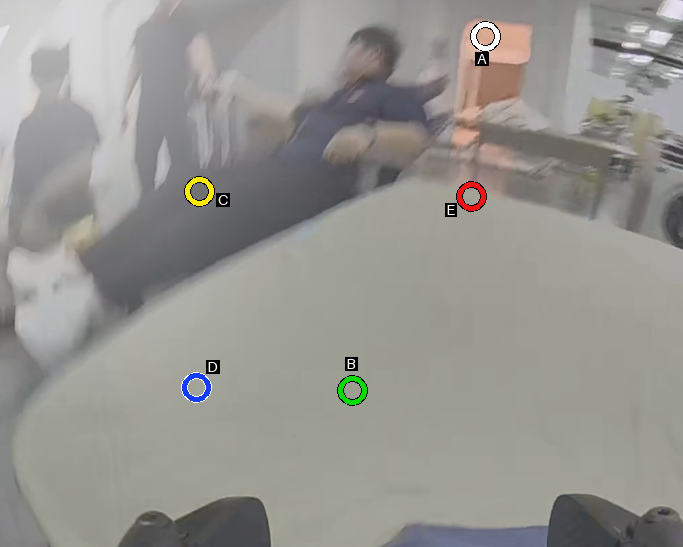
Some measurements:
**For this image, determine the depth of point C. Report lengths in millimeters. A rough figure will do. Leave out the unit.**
1032

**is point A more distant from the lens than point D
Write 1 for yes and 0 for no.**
1

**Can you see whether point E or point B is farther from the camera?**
point E

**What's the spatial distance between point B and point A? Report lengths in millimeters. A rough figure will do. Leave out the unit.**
7401

